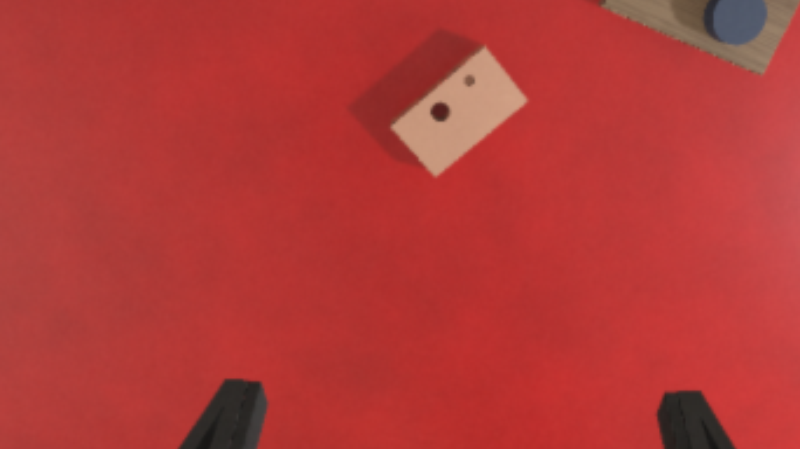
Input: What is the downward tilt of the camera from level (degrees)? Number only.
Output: 71
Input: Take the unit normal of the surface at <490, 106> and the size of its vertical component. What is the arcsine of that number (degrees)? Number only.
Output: 90
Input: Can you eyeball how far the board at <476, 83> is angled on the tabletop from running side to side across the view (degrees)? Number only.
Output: 41
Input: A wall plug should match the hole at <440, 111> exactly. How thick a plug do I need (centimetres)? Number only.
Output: 1.0
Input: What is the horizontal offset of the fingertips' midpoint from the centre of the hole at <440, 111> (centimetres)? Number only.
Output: 1.2
